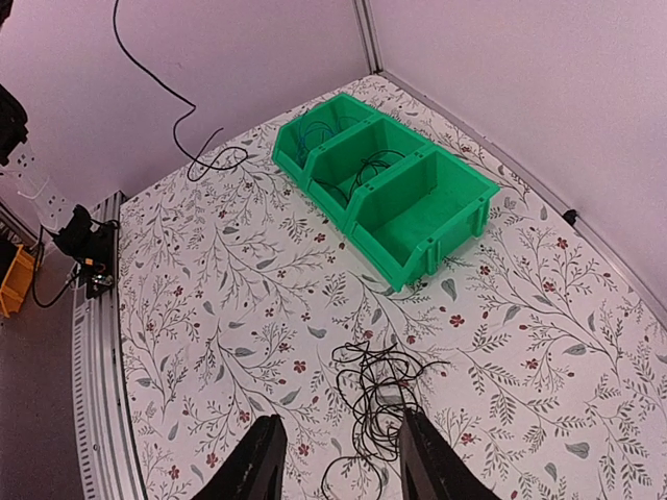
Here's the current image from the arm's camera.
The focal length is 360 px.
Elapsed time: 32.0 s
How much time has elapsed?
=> The elapsed time is 32.0 seconds.
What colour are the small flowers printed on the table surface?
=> Red
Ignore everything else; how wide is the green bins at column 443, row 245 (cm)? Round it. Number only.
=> 18
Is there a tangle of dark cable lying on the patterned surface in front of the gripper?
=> Yes, there is
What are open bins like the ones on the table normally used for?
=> Sorting and storing small items
